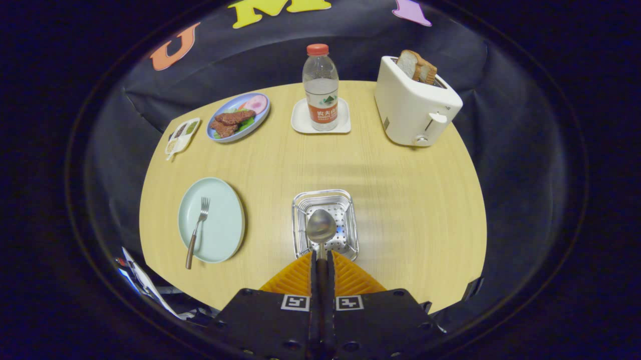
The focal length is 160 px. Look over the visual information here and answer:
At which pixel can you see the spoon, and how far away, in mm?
[321,227], 166 mm

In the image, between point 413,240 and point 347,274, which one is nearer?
point 347,274

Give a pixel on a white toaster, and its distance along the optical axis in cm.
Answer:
[413, 107], 20.5 cm

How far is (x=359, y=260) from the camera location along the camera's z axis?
251mm

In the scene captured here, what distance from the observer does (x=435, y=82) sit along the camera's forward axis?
18.7 centimetres

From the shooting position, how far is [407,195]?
29.0 cm

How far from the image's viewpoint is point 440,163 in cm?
31.3

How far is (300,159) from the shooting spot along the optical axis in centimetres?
32.3

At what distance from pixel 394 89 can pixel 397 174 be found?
0.642 feet

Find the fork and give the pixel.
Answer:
(202, 217)

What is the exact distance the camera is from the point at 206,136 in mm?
372

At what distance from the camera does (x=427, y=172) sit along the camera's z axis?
306mm

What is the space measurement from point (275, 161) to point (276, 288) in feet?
0.949

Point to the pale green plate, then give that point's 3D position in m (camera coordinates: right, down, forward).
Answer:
(223, 225), at (-0.211, 0.099, 0.274)

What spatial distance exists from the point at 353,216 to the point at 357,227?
0.023 m

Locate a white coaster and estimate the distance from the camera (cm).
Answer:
(303,122), 35.1 cm

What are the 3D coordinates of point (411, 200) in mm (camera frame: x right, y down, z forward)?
(171, 39, 287)

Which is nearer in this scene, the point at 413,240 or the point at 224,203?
the point at 413,240

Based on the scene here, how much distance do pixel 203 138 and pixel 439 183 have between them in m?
0.655

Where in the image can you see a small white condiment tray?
(181, 135)

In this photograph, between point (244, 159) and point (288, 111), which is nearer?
point (244, 159)

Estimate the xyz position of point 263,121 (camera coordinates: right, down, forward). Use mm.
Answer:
(-162, -185, 369)

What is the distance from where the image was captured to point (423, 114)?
0.681ft
